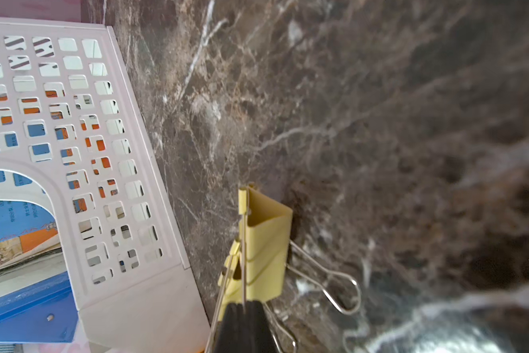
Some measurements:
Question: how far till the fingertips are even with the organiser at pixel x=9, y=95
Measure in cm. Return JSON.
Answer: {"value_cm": 16.2}

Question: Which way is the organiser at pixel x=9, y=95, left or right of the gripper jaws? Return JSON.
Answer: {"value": "left"}

